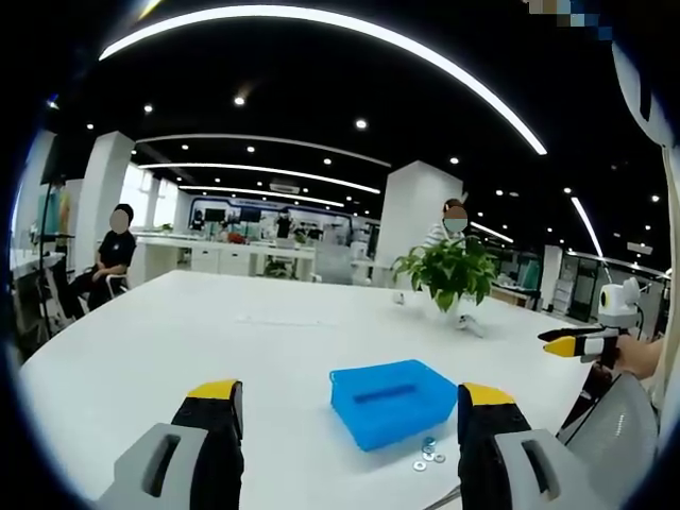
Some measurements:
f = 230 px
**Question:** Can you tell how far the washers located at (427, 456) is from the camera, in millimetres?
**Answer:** 198 millimetres

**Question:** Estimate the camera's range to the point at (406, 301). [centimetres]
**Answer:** 106.8 centimetres

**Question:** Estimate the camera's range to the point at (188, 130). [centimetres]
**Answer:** 239.4 centimetres

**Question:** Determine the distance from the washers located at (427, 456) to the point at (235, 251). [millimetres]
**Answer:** 2609 millimetres

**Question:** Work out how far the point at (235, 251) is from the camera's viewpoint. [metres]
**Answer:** 2.316 metres

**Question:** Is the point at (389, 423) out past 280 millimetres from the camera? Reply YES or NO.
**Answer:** NO

